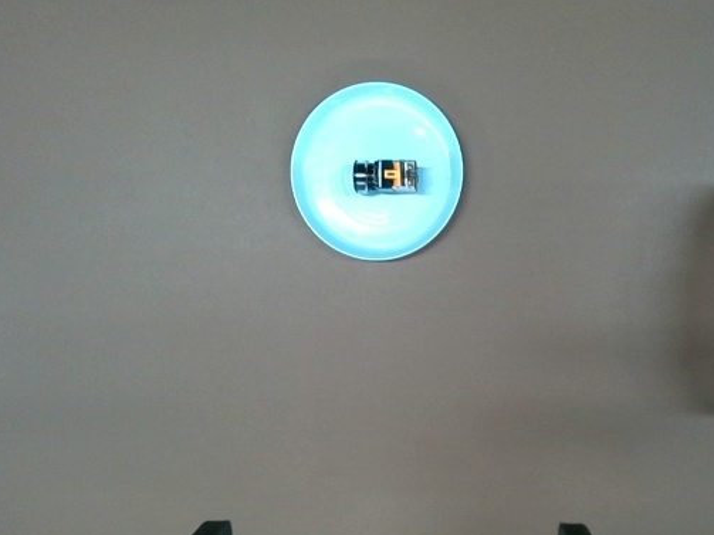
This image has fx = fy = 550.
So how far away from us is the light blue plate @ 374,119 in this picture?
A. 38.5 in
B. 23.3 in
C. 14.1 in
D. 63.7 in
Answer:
B.
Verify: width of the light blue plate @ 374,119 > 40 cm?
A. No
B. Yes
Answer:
A.
